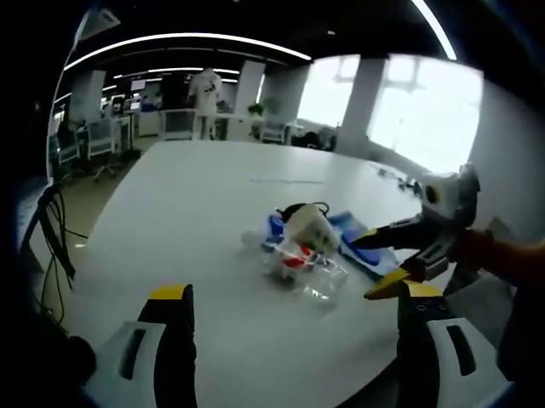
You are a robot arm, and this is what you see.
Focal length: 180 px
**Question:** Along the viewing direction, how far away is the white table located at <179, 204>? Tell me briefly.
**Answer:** 369 millimetres.

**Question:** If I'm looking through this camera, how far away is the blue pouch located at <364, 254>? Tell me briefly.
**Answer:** About 349 millimetres from the camera.

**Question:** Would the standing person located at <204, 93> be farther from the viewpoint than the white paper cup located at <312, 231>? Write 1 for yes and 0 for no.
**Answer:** 1

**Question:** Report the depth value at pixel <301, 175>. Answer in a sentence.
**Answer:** Pixel <301, 175> sits about 724 millimetres away.

